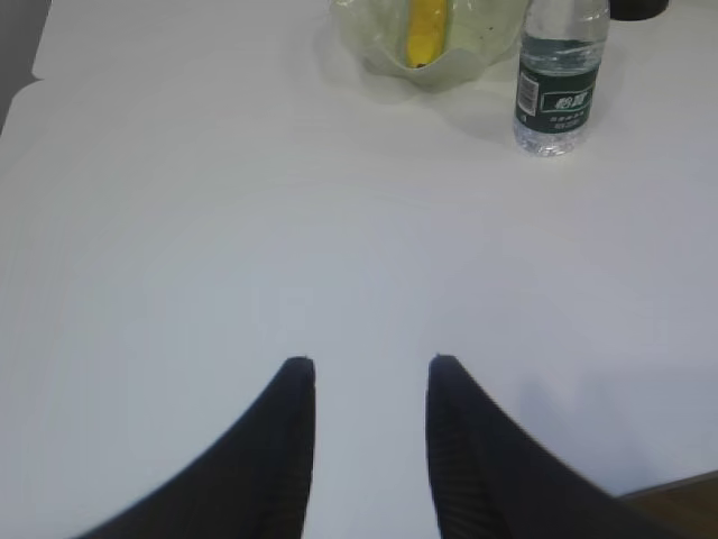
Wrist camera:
Please identify which of the bottle near <557, 80> and the spot at pixel <305, 157> is nearest the camera. -> the bottle near <557, 80>
Which one is farther, camera-wise: the spot at pixel <242, 504> or the spot at pixel <265, 166>? -> the spot at pixel <265, 166>
I need the actual distance from the spot at pixel <196, 268> to the bottle near <557, 80>, not the on-screen one. -> ~12.4 in
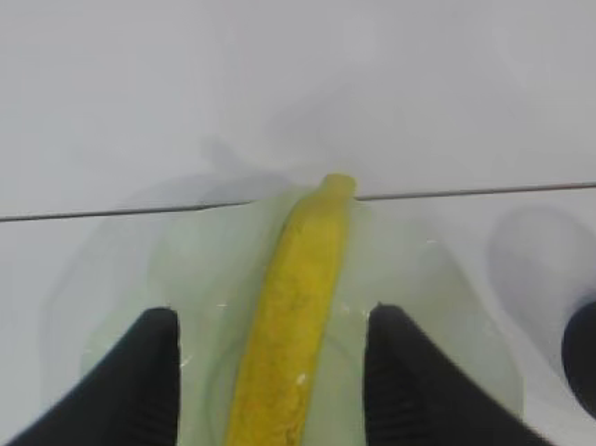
Please identify which of the spot at pixel <419, 150> and the spot at pixel <516, 427> is nearest the camera. -> the spot at pixel <516, 427>
Which one is farther, camera-wise: the plate near <427, 310> or the spot at pixel <147, 414>? -> the plate near <427, 310>
I need the actual distance from the plate near <427, 310> to the banana near <288, 380>, not the on-screen one. -> ~3.6 in
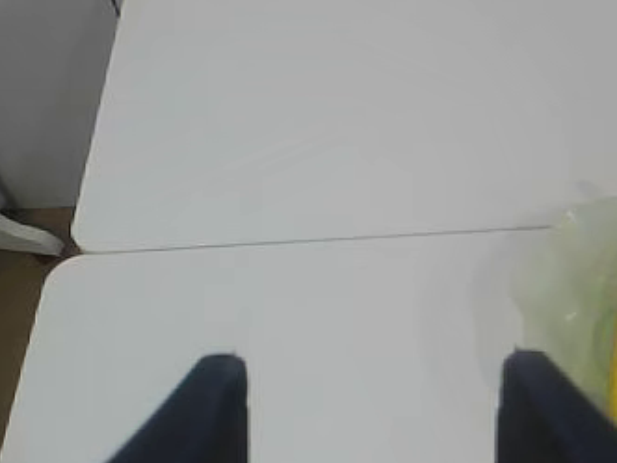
Please identify which of the spot at pixel <367, 162> and the spot at pixel <95, 28> is nearest the camera. -> the spot at pixel <367, 162>
Which one is farther, camera-wise: the spot at pixel <23, 49> or the spot at pixel <194, 421>? -> the spot at pixel <23, 49>
I need the actual distance from the spot at pixel <23, 49> to the spot at pixel <194, 421>, not the on-screen one. -> ~56.4 in
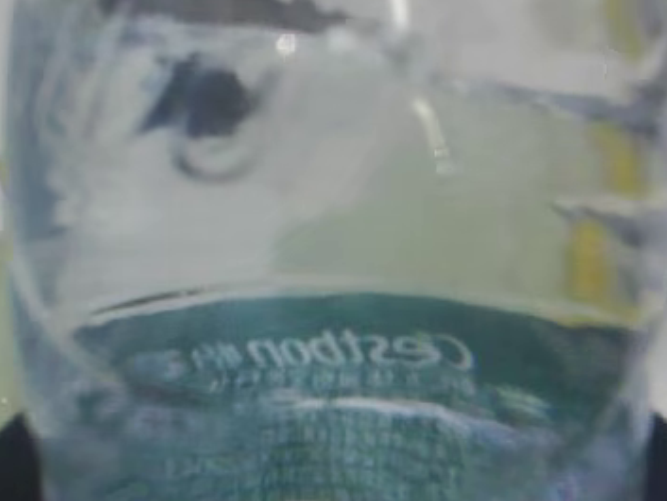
Please identify which of the spot at pixel <4, 405> and the spot at pixel <53, 486> is nearest the camera. -> the spot at pixel <53, 486>
Which one is farther, camera-wise: the spot at pixel <2, 341> or the spot at pixel <562, 462>? -> the spot at pixel <2, 341>
I need the actual distance from the spot at pixel <562, 462> to the spot at pixel <2, 341>, not the on-screen one. -> ~15.3 in
